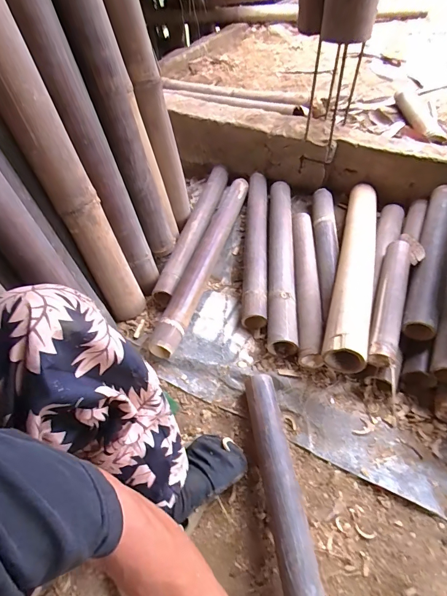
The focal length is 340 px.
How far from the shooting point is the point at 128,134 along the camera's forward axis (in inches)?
27.80

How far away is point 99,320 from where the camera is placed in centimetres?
36.0

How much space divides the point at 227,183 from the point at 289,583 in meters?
1.069

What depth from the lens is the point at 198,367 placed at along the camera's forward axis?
0.765m

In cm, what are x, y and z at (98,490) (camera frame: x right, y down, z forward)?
(-10.8, 16.7, 29.6)

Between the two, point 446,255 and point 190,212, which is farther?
point 190,212

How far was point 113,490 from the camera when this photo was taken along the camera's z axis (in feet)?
1.026

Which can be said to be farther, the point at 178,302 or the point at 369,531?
the point at 178,302

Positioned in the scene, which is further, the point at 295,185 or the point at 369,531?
the point at 295,185

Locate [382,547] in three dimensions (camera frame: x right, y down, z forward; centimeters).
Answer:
(25.7, 40.4, 55.5)

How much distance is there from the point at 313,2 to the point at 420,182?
1.723 ft

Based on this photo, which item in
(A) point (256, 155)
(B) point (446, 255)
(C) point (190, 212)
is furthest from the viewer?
(A) point (256, 155)

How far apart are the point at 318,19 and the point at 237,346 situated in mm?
775

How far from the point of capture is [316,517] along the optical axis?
591 millimetres

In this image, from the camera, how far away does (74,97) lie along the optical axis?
24.60 inches

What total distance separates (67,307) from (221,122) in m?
1.011

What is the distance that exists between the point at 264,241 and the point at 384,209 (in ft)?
1.233

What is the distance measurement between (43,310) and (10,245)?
0.291m

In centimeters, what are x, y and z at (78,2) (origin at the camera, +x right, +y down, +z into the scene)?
(-24.2, -49.3, 57.5)

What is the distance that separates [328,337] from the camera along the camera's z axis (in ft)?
2.184

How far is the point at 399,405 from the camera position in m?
0.694

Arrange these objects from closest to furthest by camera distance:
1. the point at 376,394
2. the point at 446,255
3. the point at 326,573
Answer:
the point at 326,573, the point at 376,394, the point at 446,255

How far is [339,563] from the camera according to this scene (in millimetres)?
549
